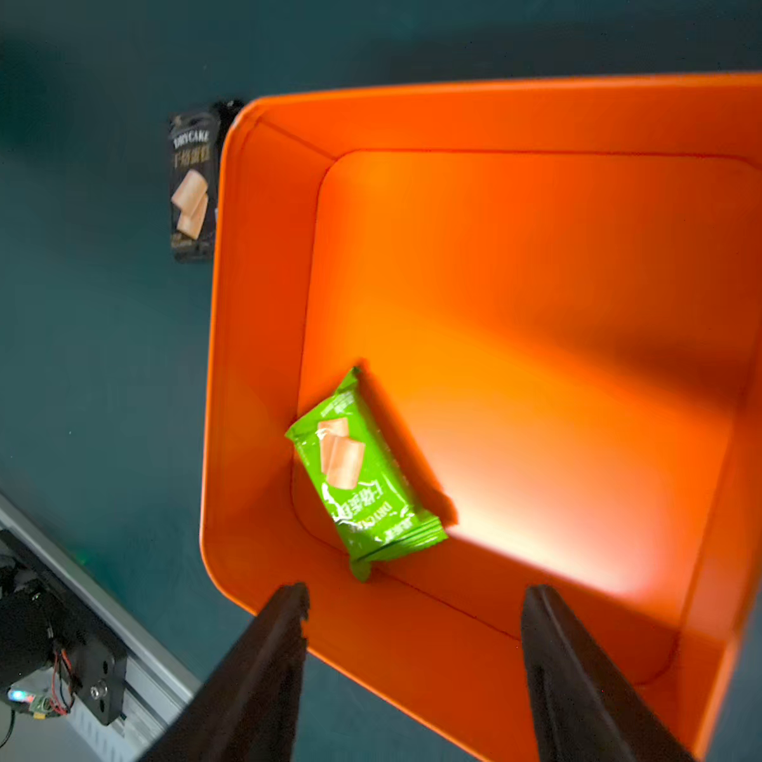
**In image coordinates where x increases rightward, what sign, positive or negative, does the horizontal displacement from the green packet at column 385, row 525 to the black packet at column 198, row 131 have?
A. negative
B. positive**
A

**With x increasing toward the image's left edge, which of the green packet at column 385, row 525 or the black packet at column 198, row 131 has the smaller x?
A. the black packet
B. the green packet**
B

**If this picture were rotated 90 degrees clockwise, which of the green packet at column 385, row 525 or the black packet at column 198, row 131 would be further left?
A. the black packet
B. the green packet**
B

